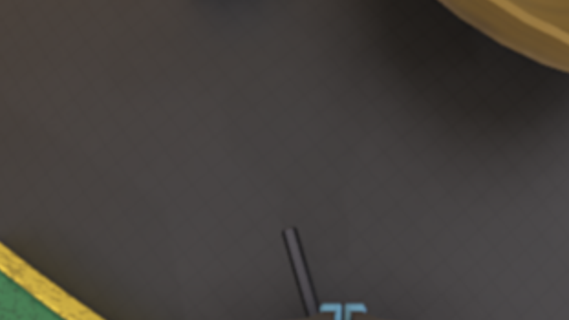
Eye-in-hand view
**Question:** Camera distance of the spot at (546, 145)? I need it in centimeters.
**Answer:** 18.3

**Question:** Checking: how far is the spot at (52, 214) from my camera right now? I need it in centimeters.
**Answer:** 19.1

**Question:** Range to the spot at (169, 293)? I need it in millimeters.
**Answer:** 181

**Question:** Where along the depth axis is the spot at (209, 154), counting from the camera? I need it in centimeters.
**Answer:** 19.1

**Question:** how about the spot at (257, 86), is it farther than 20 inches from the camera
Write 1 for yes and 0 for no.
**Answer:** 0

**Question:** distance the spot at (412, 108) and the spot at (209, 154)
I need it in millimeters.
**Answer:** 77

